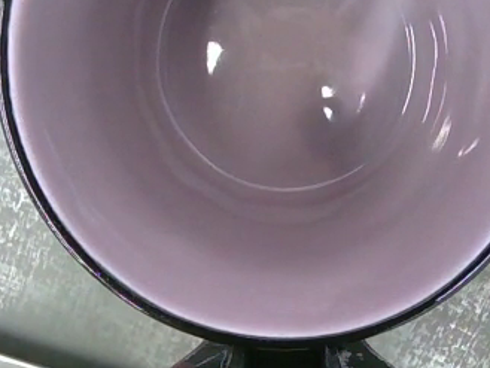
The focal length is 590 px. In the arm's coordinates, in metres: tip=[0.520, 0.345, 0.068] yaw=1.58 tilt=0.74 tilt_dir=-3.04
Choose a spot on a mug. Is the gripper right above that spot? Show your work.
Mug: at (282, 84)
Where the gripper would land: (289, 309)
Error right in the image ≈ 0.000 m
Error up in the image ≈ 0.055 m
Image right, in the arm's axes = (cos(yaw), sin(yaw)) = (cos(1.58), sin(1.58)) = (-0.009, 1.000)
Image up, in the arm's axes = (-sin(yaw), cos(yaw)) = (-1.000, -0.009)
Move = error right × image right + error up × image up = 0.000 × (-0.009, 1.000) + 0.055 × (-1.000, -0.009) = (-0.055, 0.000) m
Goal = tip + move = (0.520, 0.345) + (-0.055, 0.000) = (0.465, 0.345) m
Distance to move = √((-0.055)² + 0.000²) = 0.055 m
Lined up (within 0.02 m)? 0.055 ≥ 0.02, so no
